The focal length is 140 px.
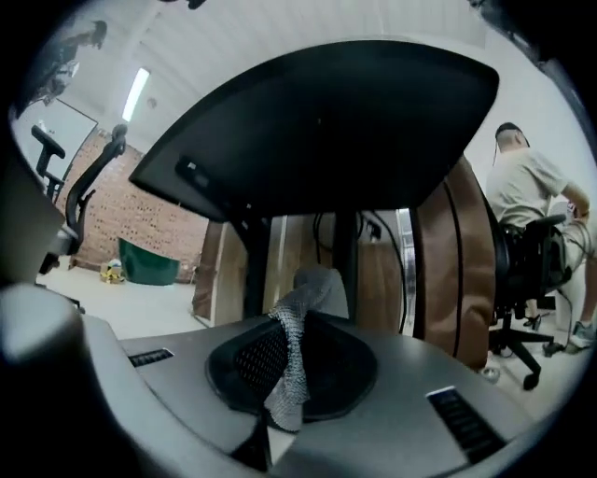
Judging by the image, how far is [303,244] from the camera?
452 millimetres

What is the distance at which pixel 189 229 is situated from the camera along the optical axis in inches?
124.54

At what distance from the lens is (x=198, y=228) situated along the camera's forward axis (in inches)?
134.28

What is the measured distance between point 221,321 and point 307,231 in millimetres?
550

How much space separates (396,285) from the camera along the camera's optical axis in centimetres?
29.4

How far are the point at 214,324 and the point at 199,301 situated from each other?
269 mm

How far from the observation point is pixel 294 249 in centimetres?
46.0

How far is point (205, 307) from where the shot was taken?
2.218ft

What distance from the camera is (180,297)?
1636 millimetres

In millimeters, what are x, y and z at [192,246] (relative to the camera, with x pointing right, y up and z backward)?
(-2825, -260, -3224)

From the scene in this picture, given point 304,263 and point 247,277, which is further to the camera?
point 304,263

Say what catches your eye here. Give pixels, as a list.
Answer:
- grey mesh cloth (291, 373)

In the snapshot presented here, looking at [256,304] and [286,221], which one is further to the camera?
[286,221]

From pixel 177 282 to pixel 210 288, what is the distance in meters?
3.273

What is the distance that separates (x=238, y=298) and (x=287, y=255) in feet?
0.954

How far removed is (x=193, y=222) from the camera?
3.281m

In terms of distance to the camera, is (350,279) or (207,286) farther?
(207,286)

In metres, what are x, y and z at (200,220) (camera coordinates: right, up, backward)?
(-2.773, 0.438, -3.474)
